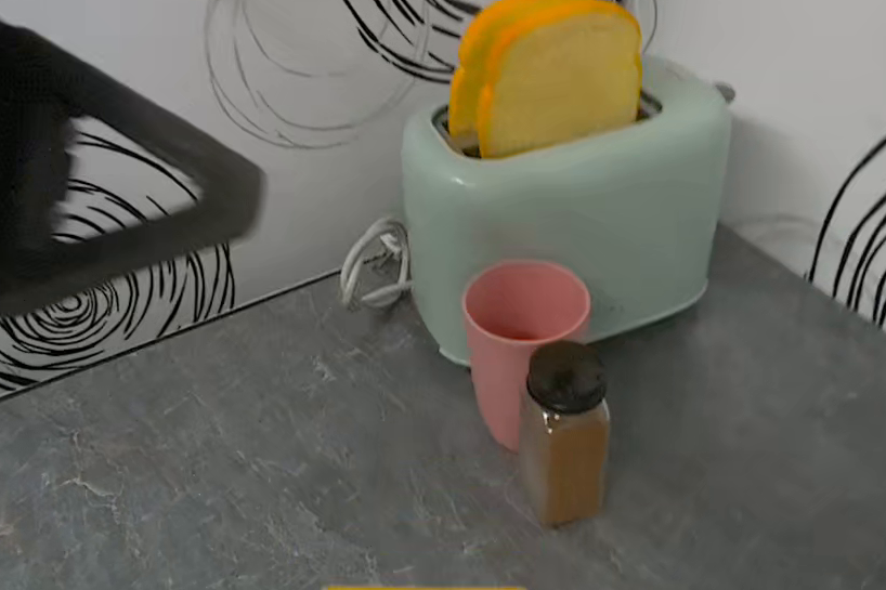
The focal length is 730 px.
[request] If this picture were projected onto a translucent screen, which side would the mint green toaster be on for someone watching from behind it: left or right?
[reply] left
[request] If you counted objects on each side of the photo's vertical midline, which side's count, left or right, would leave out the mint green toaster?
[reply] left
